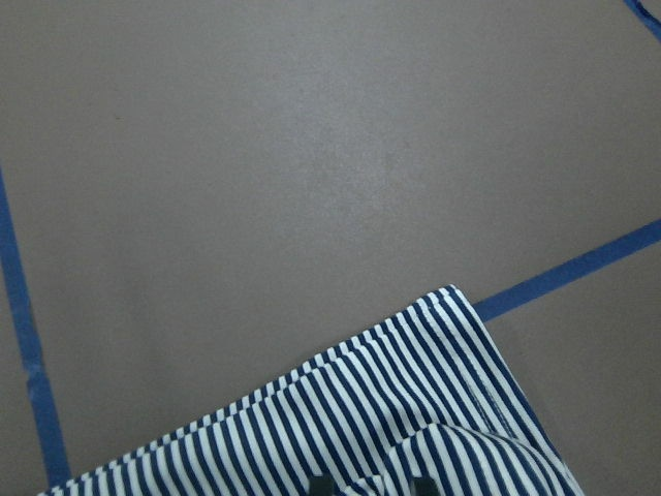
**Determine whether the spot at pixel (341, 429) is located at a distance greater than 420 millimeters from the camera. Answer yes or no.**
No

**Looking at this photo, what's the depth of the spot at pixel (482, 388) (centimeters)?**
21.6 centimeters

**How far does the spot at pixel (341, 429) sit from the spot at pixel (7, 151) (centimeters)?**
24.2 centimeters

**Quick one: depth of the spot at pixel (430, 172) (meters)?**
0.262 meters

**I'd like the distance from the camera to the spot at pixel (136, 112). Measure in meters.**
0.282 meters

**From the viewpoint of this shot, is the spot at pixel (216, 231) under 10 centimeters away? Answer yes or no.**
No

